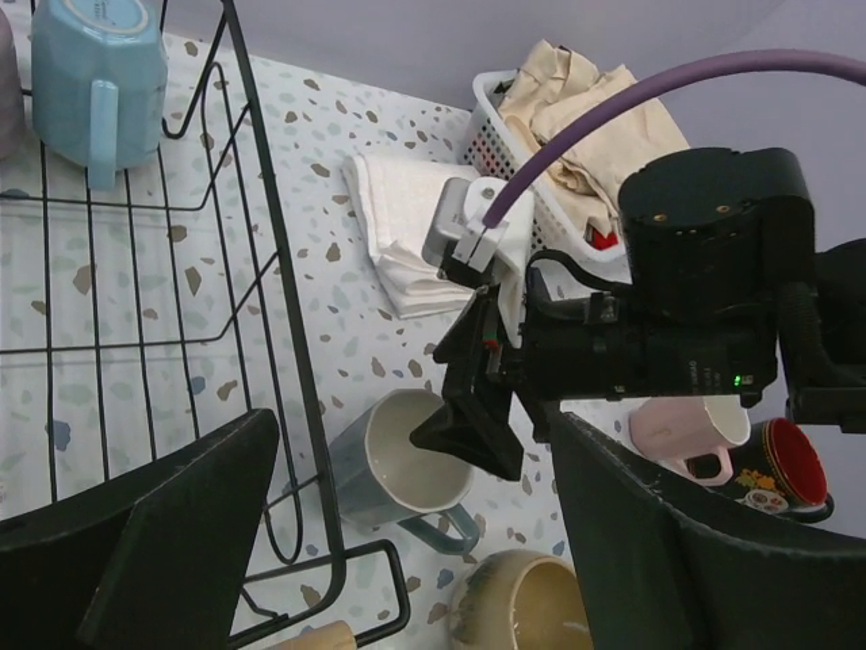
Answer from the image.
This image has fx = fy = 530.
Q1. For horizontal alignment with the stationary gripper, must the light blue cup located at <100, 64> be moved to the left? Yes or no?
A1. no

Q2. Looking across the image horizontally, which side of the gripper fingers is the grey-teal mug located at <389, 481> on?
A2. left

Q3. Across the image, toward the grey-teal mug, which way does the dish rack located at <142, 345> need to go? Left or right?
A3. right

